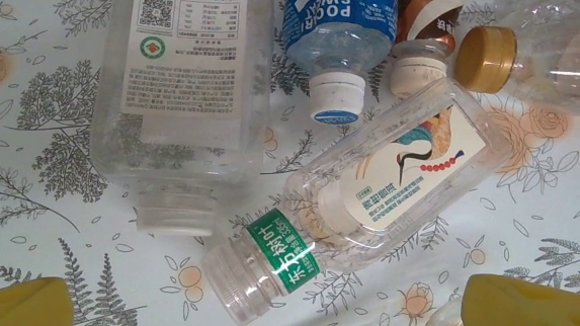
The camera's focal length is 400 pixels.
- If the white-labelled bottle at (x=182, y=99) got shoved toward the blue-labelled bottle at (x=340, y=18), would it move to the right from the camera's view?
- Yes.
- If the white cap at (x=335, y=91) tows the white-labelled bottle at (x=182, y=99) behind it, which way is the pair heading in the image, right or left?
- Right.
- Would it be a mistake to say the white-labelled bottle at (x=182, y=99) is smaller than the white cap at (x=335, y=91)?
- Yes.
